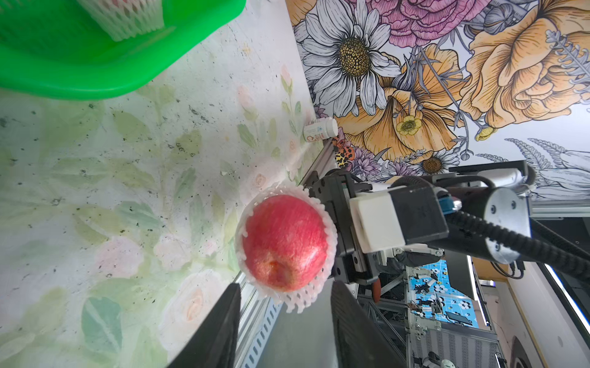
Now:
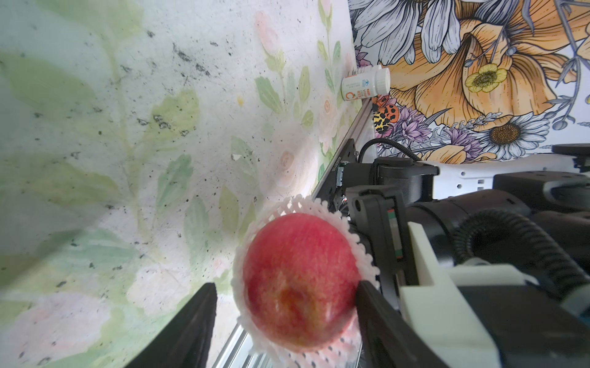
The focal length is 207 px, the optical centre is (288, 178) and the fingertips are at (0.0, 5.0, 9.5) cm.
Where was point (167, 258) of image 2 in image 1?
[178, 232]
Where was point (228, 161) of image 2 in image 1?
[218, 175]
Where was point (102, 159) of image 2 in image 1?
[149, 164]
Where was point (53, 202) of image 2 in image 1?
[124, 184]
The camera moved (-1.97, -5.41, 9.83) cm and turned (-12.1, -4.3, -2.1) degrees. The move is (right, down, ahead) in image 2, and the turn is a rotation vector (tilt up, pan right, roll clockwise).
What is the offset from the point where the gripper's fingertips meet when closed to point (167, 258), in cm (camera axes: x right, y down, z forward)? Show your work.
Same point in image 1: (178, 232)
Lens distortion: small
Without the rotation = (178, 232) rotated by (12.1, 4.3, 2.1) degrees = (199, 183)
Parallax in y = 183 - 258 = -75 px
Pixels from centre = 183 - 178 = 5 px
Depth = (focal length · move down - pixels from centre · move ahead) / parallax = (207 · (-5.41) - 5 · 9.83) / (-75) = (-1119.87 - 49.15) / (-75) = -1169.02 / (-75) = 15.6 cm
Right of the camera ≈ -9.1 cm
Down from the camera ≈ 5.7 cm
From the fingertips = (right, down, depth) - fingertips = (-9.1, 5.7, 15.6) - (0.0, 5.0, 9.5) = (-9.1, 0.7, 6.1) cm
Between the fingers? no
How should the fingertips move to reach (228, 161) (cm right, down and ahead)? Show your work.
Same point in image 1: (218, 175)
Lens distortion: small
Without the rotation = (218, 175) rotated by (12.1, 4.3, 2.1) degrees = (234, 129)
Parallax in y = 129 - 161 = -32 px
Pixels from centre = 129 - 178 = -49 px
Depth = (focal length · move down - pixels from centre · move ahead) / parallax = (207 · (-5.41) - (-49) · 9.83) / (-32) = (-1119.87 - (-481.67)) / (-32) = -638.2 / (-32) = 19.9 cm
Right of the camera = (x - centre x) · depth / focal length = (228 - 288) · 19.9 / 207 = -5.8 cm
Down from the camera = (y - centre y) · depth / focal length = (161 - 178) · 19.9 / 207 = -1.6 cm
From the fingertips = (right, down, depth) - fingertips = (-5.8, -1.6, 19.9) - (0.0, 5.0, 9.5) = (-5.8, -6.6, 10.4) cm
Between the fingers? no
